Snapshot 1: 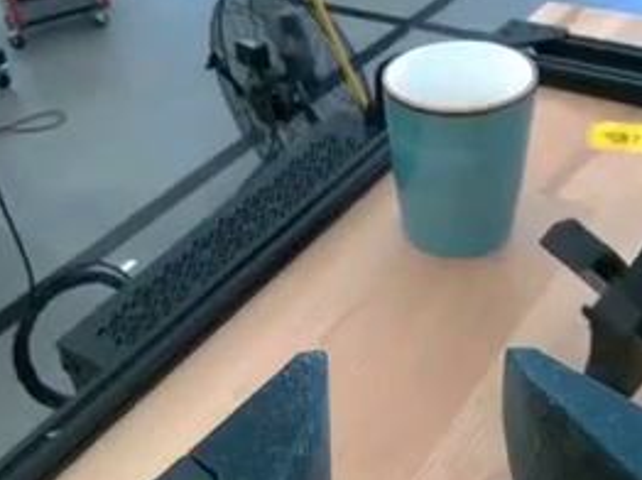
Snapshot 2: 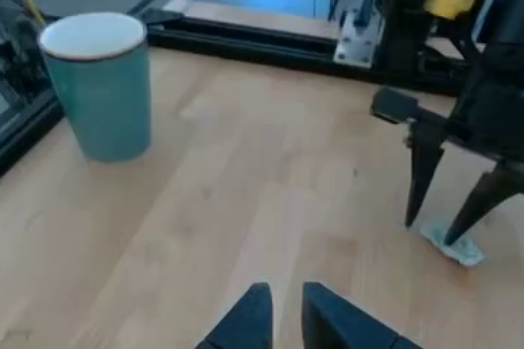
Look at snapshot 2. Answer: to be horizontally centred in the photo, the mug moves right.
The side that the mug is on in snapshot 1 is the right.
